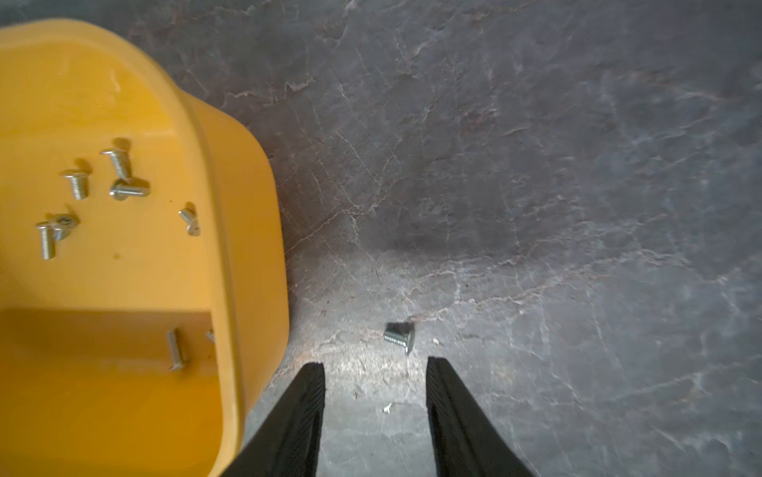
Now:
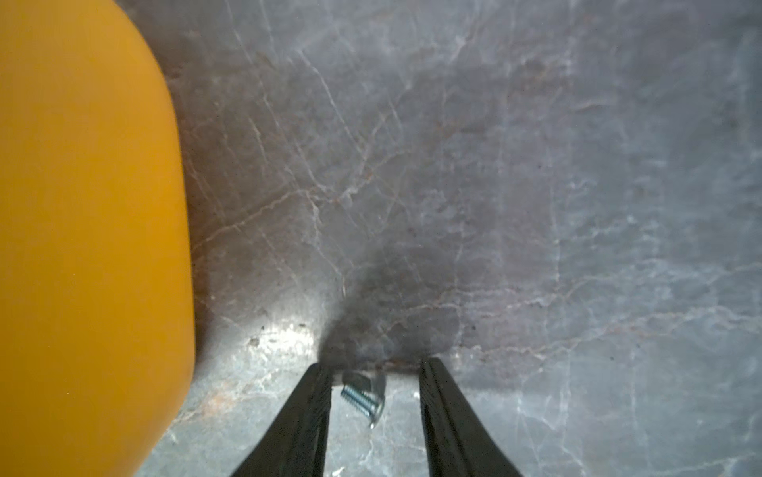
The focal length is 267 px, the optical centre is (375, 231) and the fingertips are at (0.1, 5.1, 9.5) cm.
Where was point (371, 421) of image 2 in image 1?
[407, 359]
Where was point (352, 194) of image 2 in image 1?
[375, 208]
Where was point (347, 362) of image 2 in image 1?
[384, 321]
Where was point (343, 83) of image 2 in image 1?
[362, 144]
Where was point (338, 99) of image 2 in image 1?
[360, 154]
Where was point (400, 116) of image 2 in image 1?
[398, 157]
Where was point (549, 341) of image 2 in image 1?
[523, 290]
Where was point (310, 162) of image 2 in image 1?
[348, 192]
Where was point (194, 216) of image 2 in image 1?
[283, 235]
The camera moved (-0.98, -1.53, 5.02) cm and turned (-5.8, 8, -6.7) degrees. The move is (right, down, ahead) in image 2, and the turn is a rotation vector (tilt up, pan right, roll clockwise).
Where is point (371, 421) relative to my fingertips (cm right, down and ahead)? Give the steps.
Match in image 1: (407, 359)
Lens distortion: small
Corrected for the turn = (407, 359) rotated by (5.8, -8, 6.7) degrees = (356, 327)
Shift in y = 327 - 421 = -94 px
Pixels from centre = 327 - 231 = 96 px
Depth = (focal length * move down - pixels from centre * move ahead) / shift = (267 * (-1.53) - 96 * 5.02) / (-94) = (-408.51 - 481.92) / (-94) = -890.43 / (-94) = 9.5 cm
Right of the camera ~ -0.2 cm
Down from the camera ~ 6.3 cm
Offset = (right, down, depth) - fingertips = (-0.2, 6.3, 9.5) - (0.1, 5.1, 9.5) = (-0.3, 1.2, 0.0) cm
Between the fingers? maybe
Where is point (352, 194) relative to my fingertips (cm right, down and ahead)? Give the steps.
Match in image 1: (375, 208)
Lens distortion: small
Corrected for the turn = (375, 208) rotated by (5.8, -8, 6.7) degrees = (342, 178)
Shift in y = 178 - 194 = -16 px
Pixels from centre = 178 - 231 = -53 px
Depth = (focal length * move down - pixels from centre * move ahead) / shift = (267 * (-1.53) - (-53) * 5.02) / (-16) = (-408.51 - (-266.06)) / (-16) = -142.45 / (-16) = 8.9 cm
Right of the camera = (x - centre x) * depth / focal length = (352 - 375) * 8.9 / 267 = -0.8 cm
Down from the camera = (y - centre y) * depth / focal length = (194 - 231) * 8.9 / 267 = -1.2 cm
Offset = (right, down, depth) - fingertips = (-0.8, -1.2, 8.9) - (0.1, 5.1, 9.5) = (-0.9, -6.3, -0.6) cm
Between the fingers? no
